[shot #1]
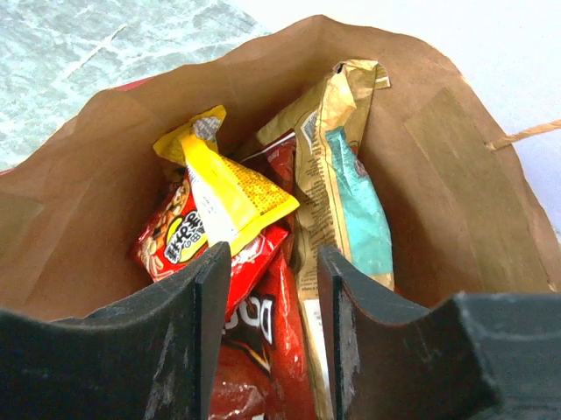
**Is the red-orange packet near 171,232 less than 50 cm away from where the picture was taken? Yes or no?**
yes

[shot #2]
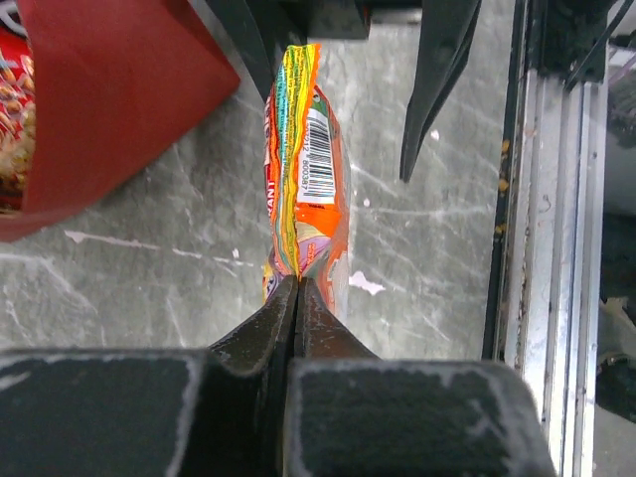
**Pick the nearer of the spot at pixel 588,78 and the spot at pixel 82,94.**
the spot at pixel 82,94

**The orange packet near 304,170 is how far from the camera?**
14.3 cm

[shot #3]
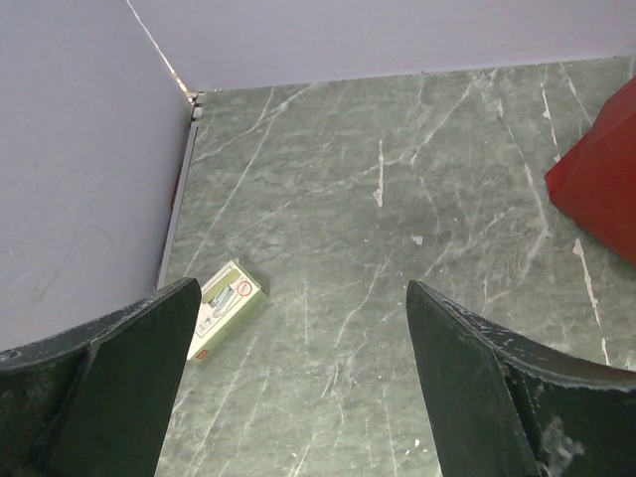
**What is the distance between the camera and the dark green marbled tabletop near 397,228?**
48.3 cm

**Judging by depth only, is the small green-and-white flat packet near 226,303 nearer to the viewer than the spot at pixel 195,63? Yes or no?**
yes

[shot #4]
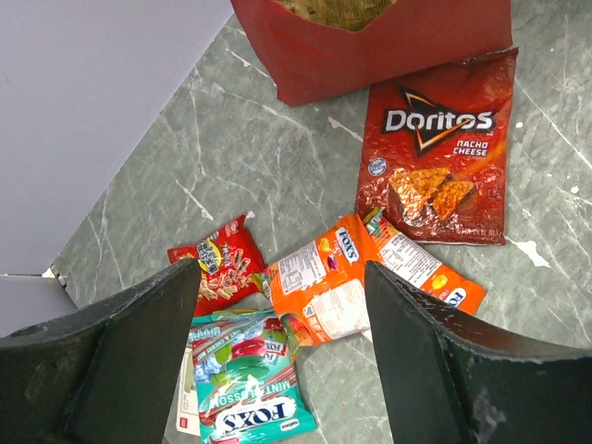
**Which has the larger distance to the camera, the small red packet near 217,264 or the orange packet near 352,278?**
the small red packet

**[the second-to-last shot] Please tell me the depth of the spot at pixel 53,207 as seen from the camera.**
37.6 cm

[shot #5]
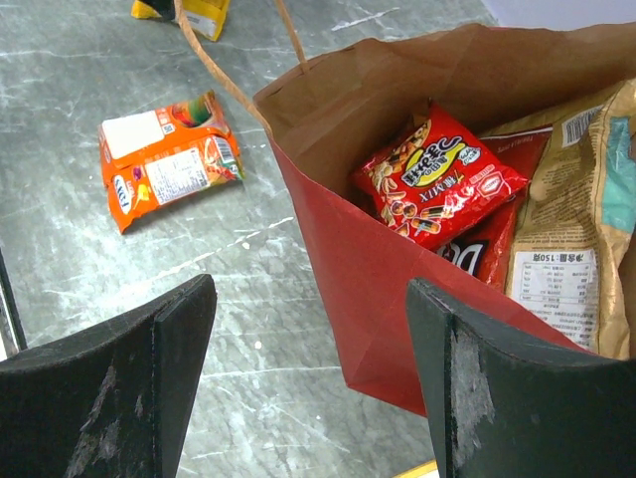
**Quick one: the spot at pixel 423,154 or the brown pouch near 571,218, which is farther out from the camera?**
the spot at pixel 423,154

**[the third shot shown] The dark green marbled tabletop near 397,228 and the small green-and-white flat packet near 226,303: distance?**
22.4 cm

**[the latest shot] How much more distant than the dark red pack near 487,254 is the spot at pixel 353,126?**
6.1 cm

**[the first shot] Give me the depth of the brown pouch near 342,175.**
19.5 cm

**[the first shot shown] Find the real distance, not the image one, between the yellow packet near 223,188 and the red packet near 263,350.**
12.7 cm

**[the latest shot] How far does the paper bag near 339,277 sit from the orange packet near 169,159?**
28.0 cm

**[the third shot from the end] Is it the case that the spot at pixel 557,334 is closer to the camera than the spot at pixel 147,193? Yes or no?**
yes

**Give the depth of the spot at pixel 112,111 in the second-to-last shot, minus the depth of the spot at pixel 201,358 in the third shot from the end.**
13.4 cm

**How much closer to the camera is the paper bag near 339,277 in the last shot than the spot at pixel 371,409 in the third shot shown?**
13.9 cm

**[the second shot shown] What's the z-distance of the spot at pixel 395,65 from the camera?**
43.0 cm

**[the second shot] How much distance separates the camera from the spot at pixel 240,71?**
42.8 cm

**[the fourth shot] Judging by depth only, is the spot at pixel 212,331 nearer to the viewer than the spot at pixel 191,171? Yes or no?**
yes

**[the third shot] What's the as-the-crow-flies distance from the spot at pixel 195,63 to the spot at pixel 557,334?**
60.4 cm

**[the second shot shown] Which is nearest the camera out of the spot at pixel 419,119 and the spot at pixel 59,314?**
the spot at pixel 419,119

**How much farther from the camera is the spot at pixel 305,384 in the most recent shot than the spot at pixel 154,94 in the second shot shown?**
14.2 cm

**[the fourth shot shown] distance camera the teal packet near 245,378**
43.6 cm

